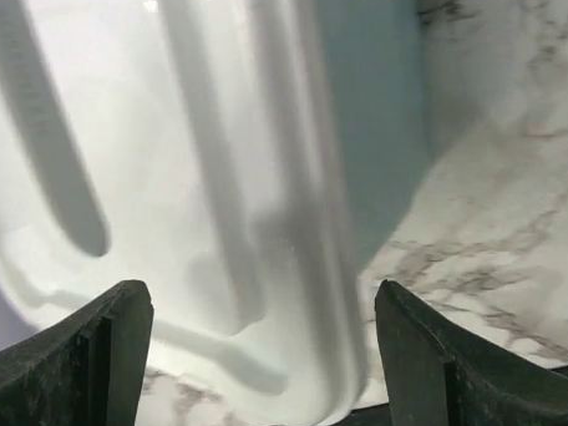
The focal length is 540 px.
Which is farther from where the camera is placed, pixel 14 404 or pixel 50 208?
pixel 50 208

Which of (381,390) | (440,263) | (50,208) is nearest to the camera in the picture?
(50,208)

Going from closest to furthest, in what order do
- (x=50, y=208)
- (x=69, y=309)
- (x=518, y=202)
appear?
1. (x=50, y=208)
2. (x=69, y=309)
3. (x=518, y=202)

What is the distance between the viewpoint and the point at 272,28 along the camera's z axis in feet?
0.419

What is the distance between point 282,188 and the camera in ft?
0.459

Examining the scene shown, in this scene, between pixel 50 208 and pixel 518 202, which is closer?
pixel 50 208

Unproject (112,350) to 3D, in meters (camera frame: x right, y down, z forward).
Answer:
(-0.037, 0.029, 0.114)

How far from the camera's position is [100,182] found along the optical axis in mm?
184

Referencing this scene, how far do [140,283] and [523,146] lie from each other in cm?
19.6

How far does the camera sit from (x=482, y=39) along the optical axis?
0.246m

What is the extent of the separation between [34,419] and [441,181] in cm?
24.7

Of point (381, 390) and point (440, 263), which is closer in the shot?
point (440, 263)

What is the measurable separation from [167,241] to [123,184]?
23 millimetres

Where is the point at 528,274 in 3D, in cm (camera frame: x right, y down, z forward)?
(12.8, 3.2, 28.1)

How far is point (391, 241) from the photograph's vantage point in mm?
325

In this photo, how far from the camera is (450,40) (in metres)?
0.255

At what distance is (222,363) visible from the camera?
0.185 metres

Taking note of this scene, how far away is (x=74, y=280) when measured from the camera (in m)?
0.224

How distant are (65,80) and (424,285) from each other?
234 mm

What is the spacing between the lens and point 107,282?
210mm

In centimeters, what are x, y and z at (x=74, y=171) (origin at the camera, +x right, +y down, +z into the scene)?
(-7.4, -1.5, 19.0)

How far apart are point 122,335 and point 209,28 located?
76 millimetres

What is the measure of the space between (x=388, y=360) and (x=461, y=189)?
172 mm
